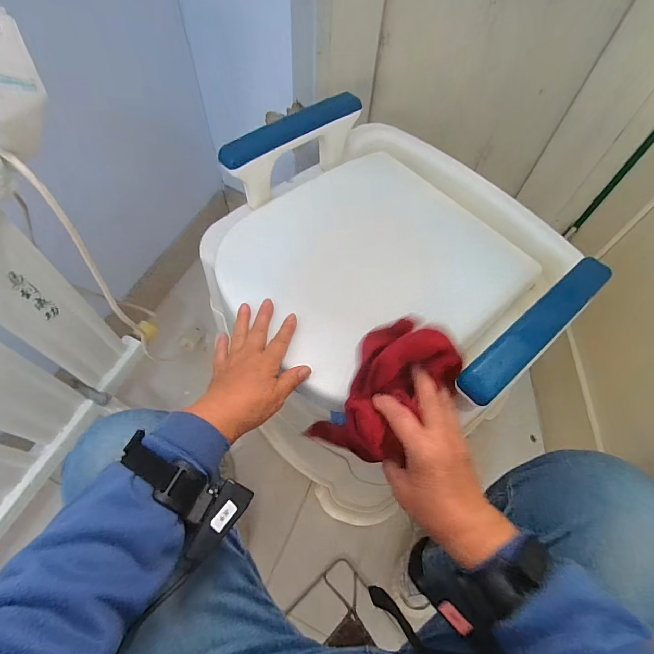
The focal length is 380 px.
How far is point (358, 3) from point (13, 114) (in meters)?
0.584

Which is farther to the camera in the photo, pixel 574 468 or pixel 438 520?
pixel 574 468

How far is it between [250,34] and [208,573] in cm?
84.6

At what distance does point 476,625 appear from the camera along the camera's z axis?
0.310 m

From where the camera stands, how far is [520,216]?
0.585 m

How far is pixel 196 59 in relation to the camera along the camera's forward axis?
77.0 cm

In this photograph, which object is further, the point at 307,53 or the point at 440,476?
the point at 307,53

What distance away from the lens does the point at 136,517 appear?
0.283 m

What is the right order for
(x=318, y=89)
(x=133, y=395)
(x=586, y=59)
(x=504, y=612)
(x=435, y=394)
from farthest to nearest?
(x=133, y=395), (x=318, y=89), (x=586, y=59), (x=435, y=394), (x=504, y=612)

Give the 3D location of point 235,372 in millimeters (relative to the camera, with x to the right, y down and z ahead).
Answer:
(-100, 50, 410)

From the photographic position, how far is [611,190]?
707 mm

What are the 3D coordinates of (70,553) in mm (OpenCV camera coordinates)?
(-173, 153, 253)

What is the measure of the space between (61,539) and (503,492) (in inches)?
17.81

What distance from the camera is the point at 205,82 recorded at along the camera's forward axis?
0.802 m

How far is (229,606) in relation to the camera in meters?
0.368

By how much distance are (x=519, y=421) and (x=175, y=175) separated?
1.109 metres

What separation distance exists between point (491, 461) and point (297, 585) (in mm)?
492

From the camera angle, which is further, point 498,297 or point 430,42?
point 430,42

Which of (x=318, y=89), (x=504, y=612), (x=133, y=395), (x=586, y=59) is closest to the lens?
(x=504, y=612)

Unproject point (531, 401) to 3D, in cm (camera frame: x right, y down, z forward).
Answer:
(48.2, 17.6, 88.8)

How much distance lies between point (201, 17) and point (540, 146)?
26.89 inches

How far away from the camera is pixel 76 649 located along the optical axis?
0.761 ft

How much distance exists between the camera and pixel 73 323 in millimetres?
583
